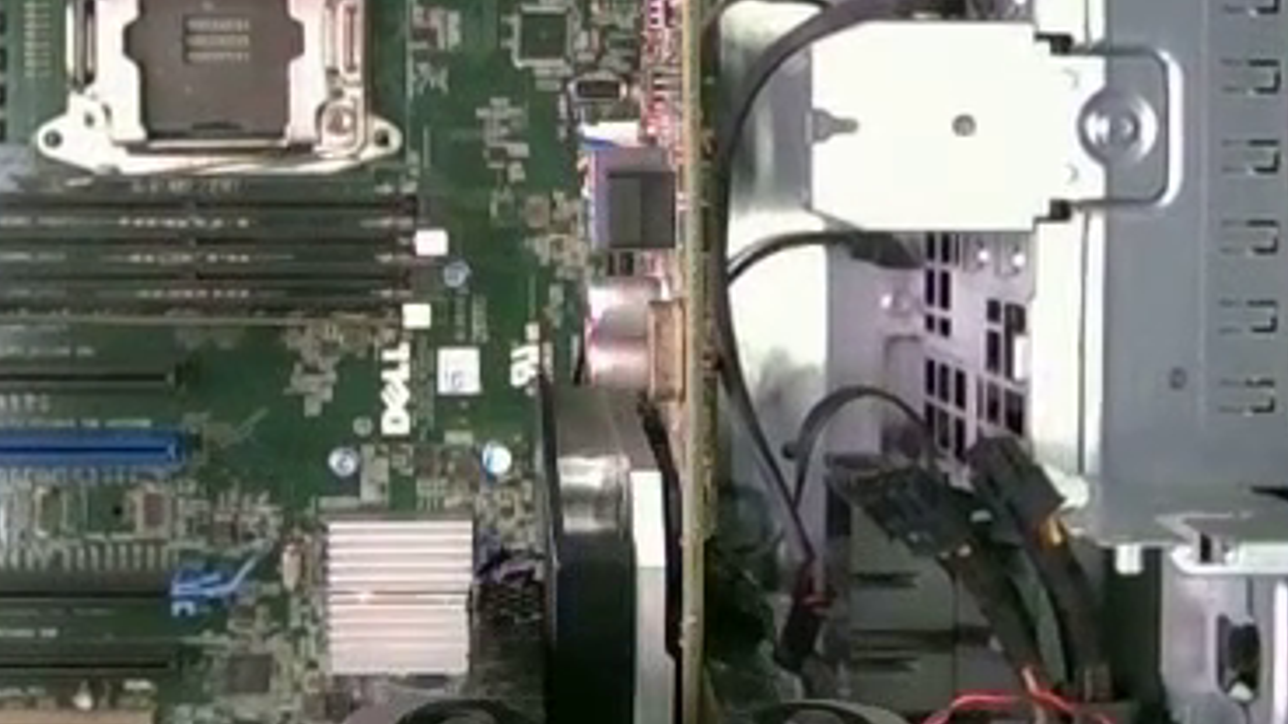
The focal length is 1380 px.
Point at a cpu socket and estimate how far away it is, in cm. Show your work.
Position in the image: (218, 19)
Endpoints: (64, 41), (365, 41)
Span in the image = 365 - 64 = 301 px
True span ≈ 8.5 cm
Distance = focal length * true span / span in the image = 1380 * 8.5 / 301 = 39.0 cm
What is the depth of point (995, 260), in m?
0.35
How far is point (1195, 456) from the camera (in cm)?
32.3
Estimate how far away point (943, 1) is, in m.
0.35
